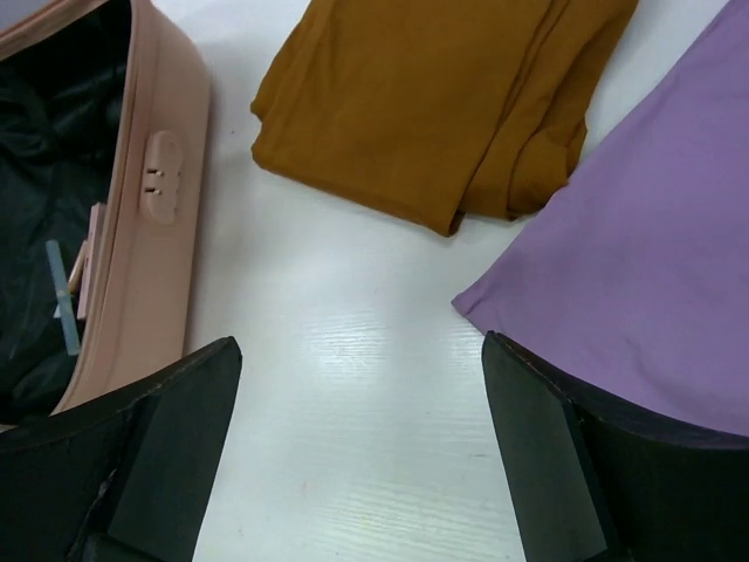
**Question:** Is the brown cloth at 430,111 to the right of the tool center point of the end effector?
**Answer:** yes

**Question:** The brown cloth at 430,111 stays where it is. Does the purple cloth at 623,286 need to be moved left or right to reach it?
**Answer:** left

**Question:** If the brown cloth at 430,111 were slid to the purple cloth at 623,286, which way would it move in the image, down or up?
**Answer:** down

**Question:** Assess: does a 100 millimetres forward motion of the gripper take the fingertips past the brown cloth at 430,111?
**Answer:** no

